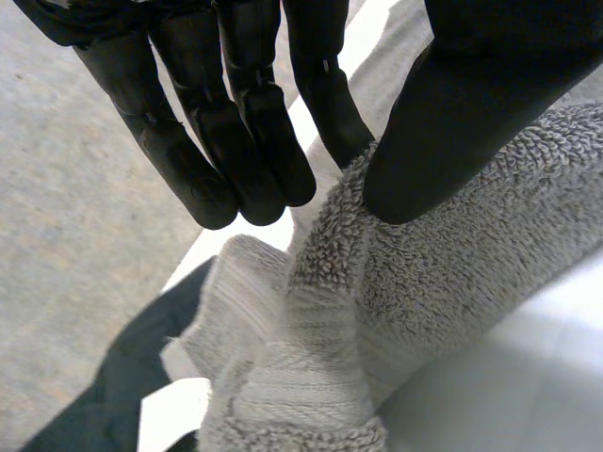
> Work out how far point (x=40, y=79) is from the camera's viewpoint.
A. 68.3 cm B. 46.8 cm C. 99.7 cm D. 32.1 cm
B
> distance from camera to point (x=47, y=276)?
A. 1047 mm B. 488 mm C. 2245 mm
B
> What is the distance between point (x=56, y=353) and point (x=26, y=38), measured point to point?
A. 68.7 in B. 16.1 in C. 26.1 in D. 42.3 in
B
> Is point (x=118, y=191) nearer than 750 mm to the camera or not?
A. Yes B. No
A
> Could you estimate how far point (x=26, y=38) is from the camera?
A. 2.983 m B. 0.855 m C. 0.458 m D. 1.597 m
C
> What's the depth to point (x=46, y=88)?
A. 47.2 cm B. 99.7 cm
A
